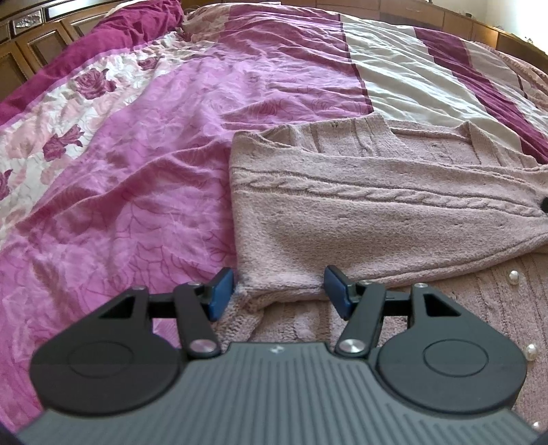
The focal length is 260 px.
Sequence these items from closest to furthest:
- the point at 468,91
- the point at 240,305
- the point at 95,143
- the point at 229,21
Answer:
1. the point at 240,305
2. the point at 95,143
3. the point at 468,91
4. the point at 229,21

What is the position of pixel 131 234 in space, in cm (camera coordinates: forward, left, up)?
(18.6, 12.2, -2.0)

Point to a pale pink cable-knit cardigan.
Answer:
(360, 212)

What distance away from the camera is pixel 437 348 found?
51 millimetres

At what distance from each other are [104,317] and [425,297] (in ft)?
0.378

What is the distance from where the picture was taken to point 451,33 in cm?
142.6

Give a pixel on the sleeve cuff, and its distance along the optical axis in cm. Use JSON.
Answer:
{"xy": [281, 286], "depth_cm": 14.4}

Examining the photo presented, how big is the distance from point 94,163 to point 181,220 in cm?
18.6

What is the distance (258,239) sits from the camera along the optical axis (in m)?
0.172

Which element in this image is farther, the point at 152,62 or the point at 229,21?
the point at 229,21

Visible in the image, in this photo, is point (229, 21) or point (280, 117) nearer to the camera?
point (280, 117)

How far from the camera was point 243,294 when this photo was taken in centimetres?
14.1

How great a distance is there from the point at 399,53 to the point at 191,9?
78.24 inches

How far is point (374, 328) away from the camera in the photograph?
67mm

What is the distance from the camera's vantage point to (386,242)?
6.57 inches

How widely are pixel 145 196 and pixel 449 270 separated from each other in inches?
10.17

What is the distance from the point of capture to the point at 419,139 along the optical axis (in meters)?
0.274

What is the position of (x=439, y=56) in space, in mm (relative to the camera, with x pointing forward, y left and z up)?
(565, -506, 481)

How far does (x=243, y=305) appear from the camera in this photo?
0.460 ft
